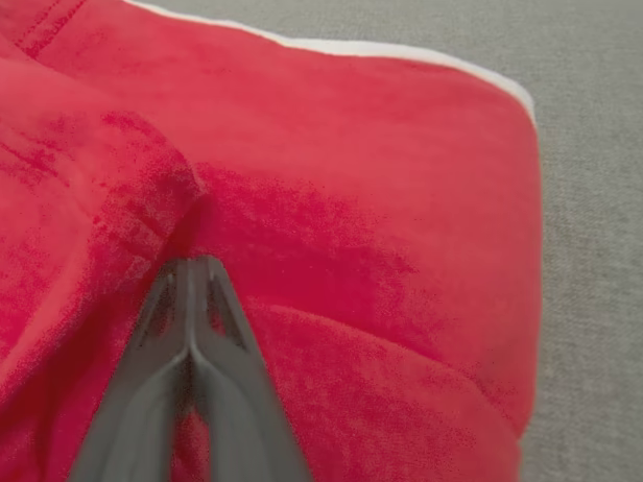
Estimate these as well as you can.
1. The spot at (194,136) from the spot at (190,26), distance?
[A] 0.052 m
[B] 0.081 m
A
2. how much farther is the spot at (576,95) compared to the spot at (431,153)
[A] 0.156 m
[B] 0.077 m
B
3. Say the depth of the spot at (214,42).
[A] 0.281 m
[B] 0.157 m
B
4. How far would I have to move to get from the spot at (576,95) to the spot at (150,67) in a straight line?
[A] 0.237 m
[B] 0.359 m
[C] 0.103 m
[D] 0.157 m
D
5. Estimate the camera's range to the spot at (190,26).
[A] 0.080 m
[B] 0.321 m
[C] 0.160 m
C
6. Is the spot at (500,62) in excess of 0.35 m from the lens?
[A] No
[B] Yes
A
